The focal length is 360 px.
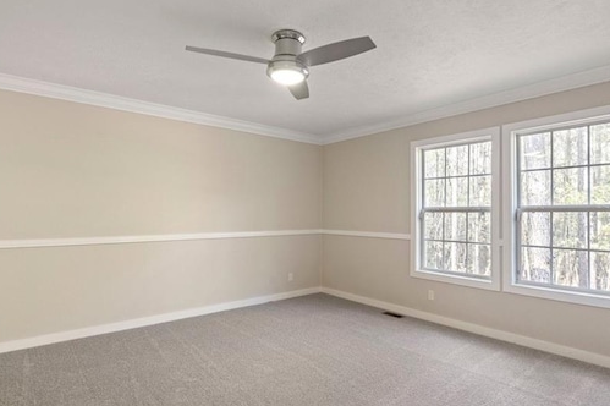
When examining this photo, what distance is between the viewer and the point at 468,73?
3209 mm

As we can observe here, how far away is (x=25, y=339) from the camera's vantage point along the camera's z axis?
3568 millimetres

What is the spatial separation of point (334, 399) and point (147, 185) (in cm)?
319

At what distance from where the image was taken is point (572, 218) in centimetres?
330

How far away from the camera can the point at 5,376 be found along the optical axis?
2.96 metres

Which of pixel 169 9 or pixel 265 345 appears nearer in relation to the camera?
pixel 169 9

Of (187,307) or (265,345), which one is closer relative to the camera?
(265,345)

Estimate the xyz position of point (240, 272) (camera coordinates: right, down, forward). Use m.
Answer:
(-0.90, 0.97, 5.07)

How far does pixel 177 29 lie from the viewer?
2.53 m

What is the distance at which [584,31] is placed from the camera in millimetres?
2414

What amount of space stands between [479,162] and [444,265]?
133 centimetres

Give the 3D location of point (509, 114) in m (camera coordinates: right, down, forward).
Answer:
(2.15, -0.93, 3.70)

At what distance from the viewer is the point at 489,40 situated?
8.46ft

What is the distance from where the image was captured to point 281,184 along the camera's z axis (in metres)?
5.55

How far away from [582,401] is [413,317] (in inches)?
84.8

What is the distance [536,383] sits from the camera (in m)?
2.72

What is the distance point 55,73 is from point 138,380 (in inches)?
111

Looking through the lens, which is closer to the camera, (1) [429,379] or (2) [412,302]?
(1) [429,379]

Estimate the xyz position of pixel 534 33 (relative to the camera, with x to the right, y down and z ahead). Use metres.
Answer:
(1.61, -1.18, 2.46)

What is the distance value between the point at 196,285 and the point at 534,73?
4.39 m

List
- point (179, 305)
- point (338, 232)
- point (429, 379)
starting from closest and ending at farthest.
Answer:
point (429, 379), point (179, 305), point (338, 232)

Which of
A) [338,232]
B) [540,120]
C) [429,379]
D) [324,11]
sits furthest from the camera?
[338,232]

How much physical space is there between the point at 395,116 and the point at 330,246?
229 centimetres
